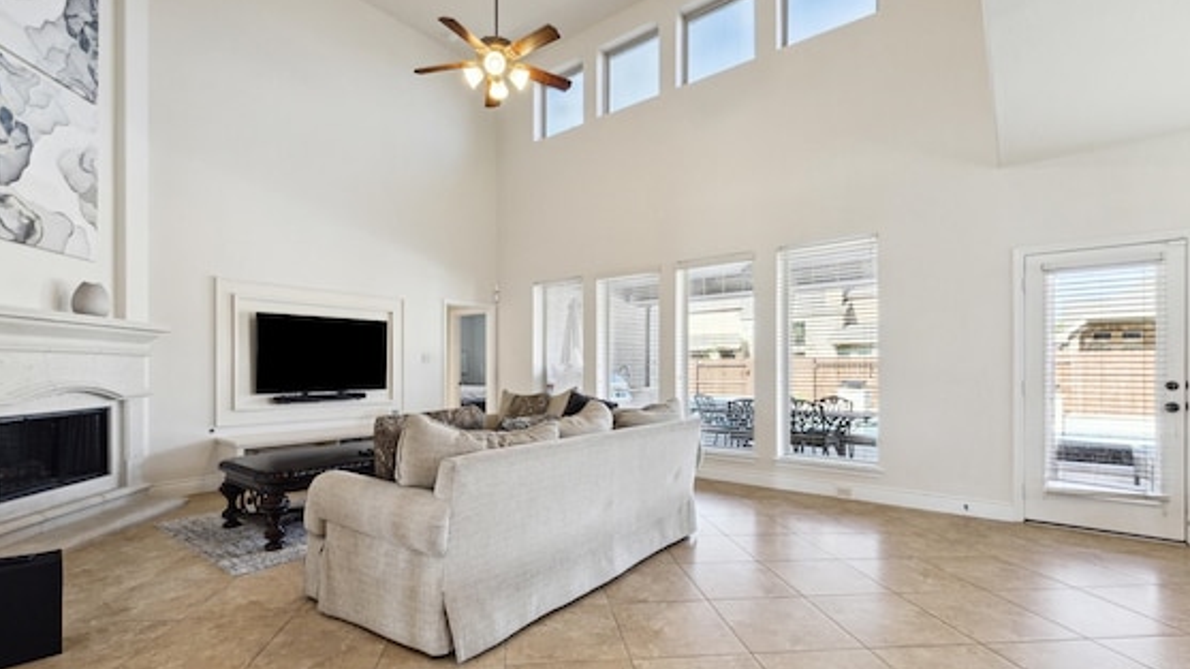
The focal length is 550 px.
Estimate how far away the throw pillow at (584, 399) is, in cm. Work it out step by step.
Edge pixels: (568, 393), (616, 409)
Physical span ≈ 37.2 cm
Span in the image = sqrt((616 - 568)^2 + (409 - 393)^2) = 51 px
Distance from the camera = focal length * physical span / span in the image = 550 * 37.2 / 51 = 401.2 cm
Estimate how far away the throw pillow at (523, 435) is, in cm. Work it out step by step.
Edge pixels: (480, 437), (559, 424)
Physical span ≈ 37.1 cm
Span in the image = sqrt((559 - 480)^2 + (437 - 424)^2) = 80 px
Distance from the camera = focal length * physical span / span in the image = 550 * 37.1 / 80 = 255.1 cm
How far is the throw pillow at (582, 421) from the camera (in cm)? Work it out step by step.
Edge pixels: (558, 422), (612, 414)
Physical span ≈ 30.1 cm
Span in the image = sqrt((612 - 558)^2 + (422 - 414)^2) = 55 px
Distance from the camera = focal length * physical span / span in the image = 550 * 30.1 / 55 = 301.0 cm
